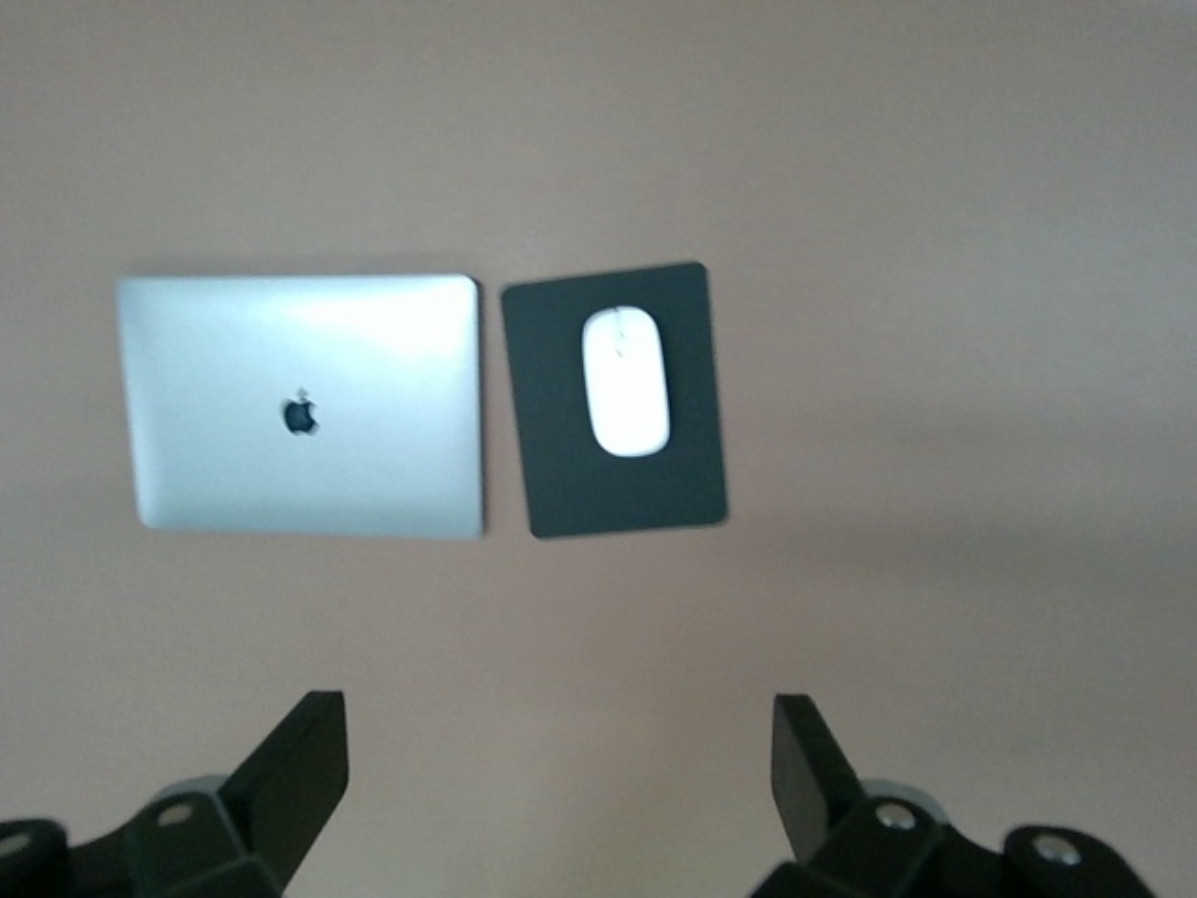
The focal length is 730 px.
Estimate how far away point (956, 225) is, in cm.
53.5
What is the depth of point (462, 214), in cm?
56.5
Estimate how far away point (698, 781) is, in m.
0.619
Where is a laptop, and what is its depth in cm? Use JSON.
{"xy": [296, 403], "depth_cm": 59.5}
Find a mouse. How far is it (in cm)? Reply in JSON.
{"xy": [621, 337], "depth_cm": 55.4}
